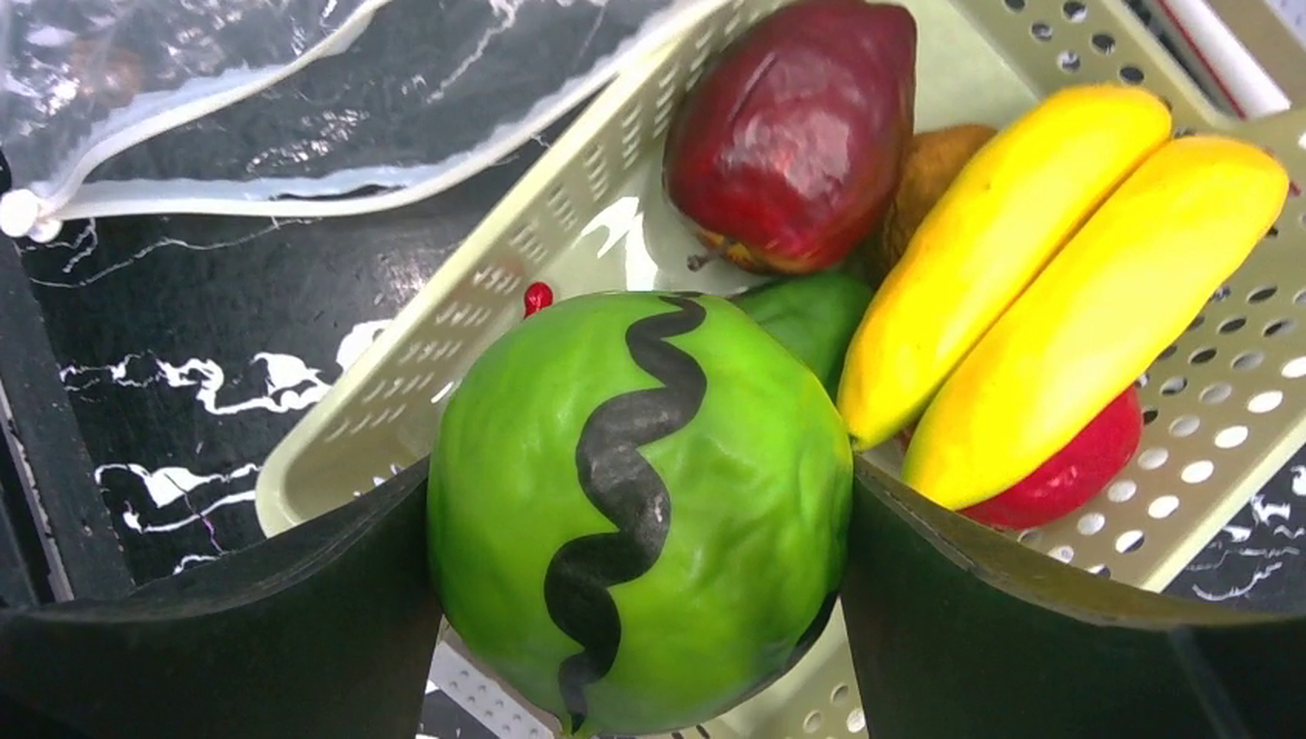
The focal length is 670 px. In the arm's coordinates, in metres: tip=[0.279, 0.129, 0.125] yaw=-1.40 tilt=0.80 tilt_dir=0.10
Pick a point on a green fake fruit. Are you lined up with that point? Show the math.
Green fake fruit: at (641, 461)
Going straight down, the gripper lands at: (619, 455)
Offset right in the image: about 0.001 m
Offset up in the image: about 0.009 m
Image right, in the arm's axes = (cos(yaw), sin(yaw)) = (cos(-1.40), sin(-1.40)) = (0.170, -0.985)
Image up, in the arm's axes = (-sin(yaw), cos(yaw)) = (0.985, 0.170)
Move = offset right * image right + offset up * image up = 0.001 * (0.170, -0.985) + 0.009 * (0.985, 0.170) = (0.009, 0.001) m
New position = tip + move = (0.279, 0.129) + (0.009, 0.001) = (0.288, 0.130) m
Distance to move = sqrt(0.009^2 + 0.001^2) = 0.009 m
Lined up (within 0.02 m)? 0.009 < 0.02, so yes
